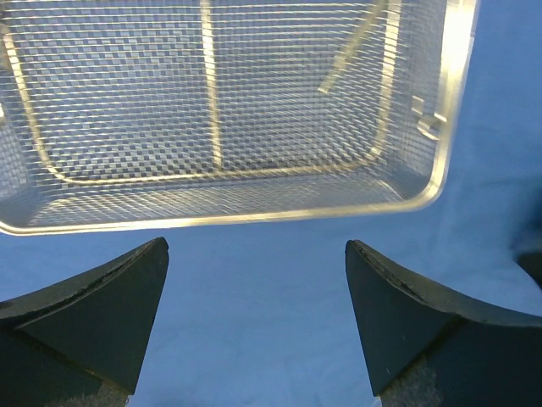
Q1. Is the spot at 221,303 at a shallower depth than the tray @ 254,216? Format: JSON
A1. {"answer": false}

